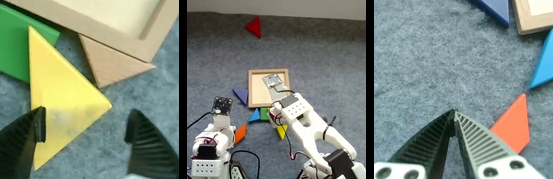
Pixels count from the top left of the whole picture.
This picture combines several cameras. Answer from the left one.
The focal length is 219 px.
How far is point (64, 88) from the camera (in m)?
0.12
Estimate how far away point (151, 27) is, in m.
0.12
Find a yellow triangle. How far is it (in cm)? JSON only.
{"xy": [59, 96], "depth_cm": 12.2}
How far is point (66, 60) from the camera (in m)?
0.12
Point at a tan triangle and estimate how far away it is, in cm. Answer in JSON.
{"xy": [110, 64], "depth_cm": 12.3}
